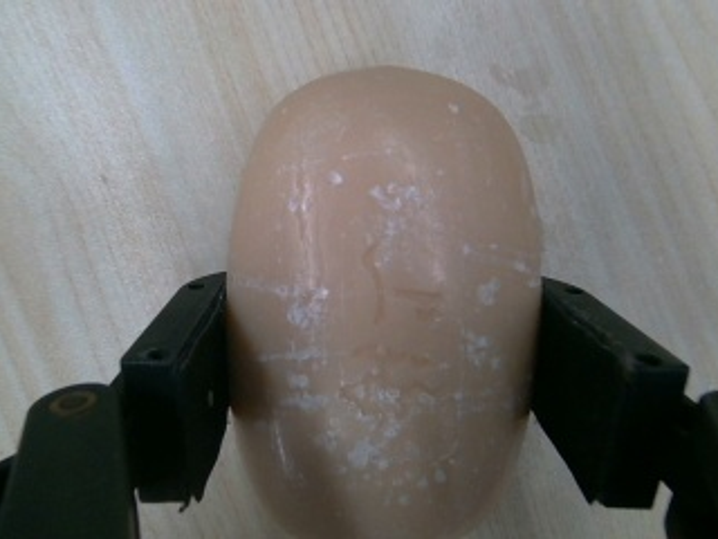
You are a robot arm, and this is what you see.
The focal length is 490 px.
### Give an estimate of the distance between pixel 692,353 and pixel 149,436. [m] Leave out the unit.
0.118

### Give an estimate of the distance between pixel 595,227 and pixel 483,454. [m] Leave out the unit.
0.063

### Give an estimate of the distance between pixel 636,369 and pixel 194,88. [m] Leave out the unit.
0.096

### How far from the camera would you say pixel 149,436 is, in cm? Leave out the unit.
6.4

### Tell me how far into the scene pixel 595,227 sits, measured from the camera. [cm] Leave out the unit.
11.2

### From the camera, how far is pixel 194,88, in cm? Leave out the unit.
10.3

